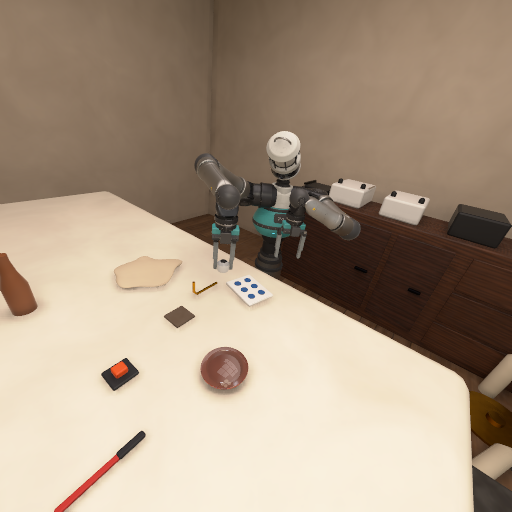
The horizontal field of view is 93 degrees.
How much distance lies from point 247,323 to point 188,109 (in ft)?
9.54

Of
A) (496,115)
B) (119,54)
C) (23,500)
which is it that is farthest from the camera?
(119,54)

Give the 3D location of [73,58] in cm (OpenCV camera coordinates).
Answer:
(-143.5, -155.2, 191.4)

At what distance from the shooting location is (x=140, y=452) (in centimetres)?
47.3

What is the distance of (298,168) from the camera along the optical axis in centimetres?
106.9

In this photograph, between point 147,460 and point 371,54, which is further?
point 371,54

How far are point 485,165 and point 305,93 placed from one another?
1596 mm

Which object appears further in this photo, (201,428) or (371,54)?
(371,54)

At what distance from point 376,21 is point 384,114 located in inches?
25.75

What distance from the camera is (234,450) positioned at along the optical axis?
1.621ft

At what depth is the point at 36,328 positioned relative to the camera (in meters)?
0.69

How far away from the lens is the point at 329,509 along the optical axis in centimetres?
43.5

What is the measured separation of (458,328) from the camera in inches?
64.76

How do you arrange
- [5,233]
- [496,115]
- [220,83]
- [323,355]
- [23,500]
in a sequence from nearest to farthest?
1. [23,500]
2. [323,355]
3. [5,233]
4. [496,115]
5. [220,83]

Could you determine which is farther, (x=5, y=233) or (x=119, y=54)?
(x=119, y=54)

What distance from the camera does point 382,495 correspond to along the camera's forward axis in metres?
0.46

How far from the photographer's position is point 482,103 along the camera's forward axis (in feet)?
5.46

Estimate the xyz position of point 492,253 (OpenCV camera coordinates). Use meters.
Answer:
(1.384, -0.015, 1.425)

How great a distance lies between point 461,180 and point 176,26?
294.7 cm

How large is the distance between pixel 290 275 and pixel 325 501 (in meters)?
1.98

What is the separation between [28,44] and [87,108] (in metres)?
0.47

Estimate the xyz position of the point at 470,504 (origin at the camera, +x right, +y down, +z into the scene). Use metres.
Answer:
(0.422, 0.488, 0.479)

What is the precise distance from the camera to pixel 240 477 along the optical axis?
18.05 inches
